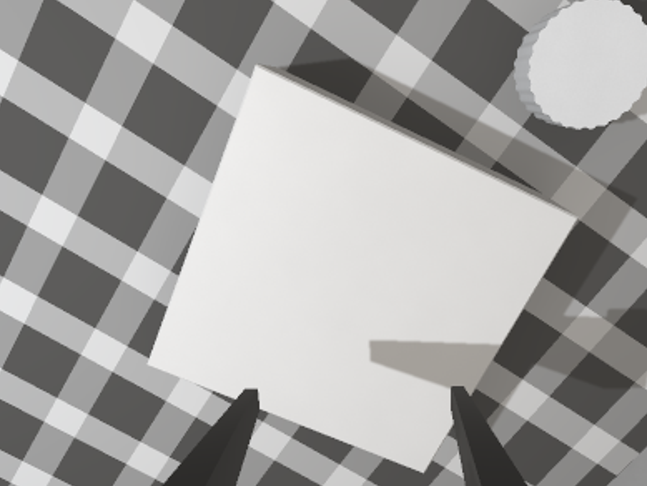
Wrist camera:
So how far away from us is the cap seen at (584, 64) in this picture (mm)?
195 mm
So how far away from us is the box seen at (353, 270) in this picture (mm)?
204 mm
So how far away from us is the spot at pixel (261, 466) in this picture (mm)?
285 mm
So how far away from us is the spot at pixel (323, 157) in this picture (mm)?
193 mm
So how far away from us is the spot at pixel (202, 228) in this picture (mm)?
205 mm
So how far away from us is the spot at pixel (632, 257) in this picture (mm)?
235 mm
